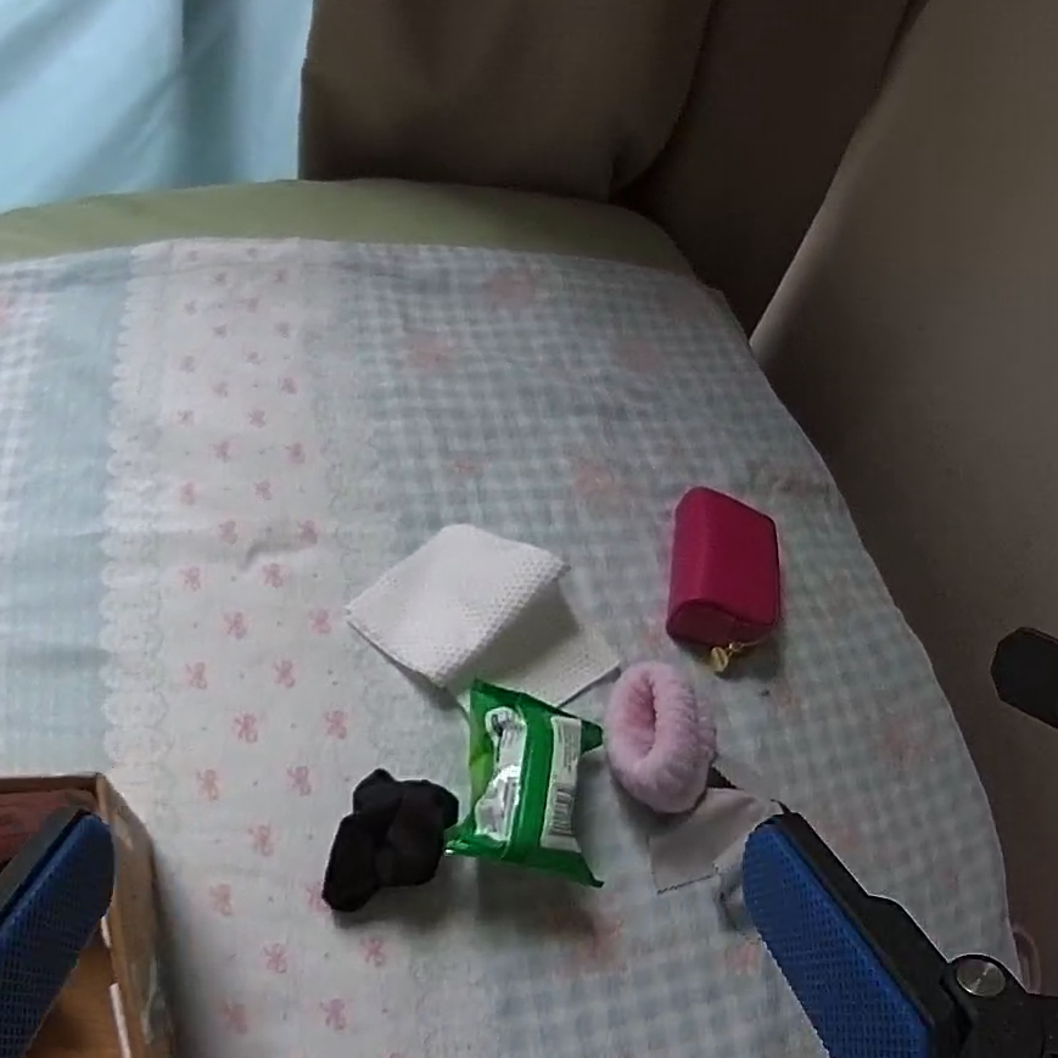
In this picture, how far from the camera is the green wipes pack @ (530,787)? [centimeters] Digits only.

37.2

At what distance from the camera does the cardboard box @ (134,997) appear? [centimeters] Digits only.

25.8

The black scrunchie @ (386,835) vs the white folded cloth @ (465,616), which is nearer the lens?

black scrunchie

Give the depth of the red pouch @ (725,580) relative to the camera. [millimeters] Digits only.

465

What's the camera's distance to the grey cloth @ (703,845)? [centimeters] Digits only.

40.8

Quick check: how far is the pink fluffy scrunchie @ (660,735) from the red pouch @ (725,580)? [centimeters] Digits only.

12.6

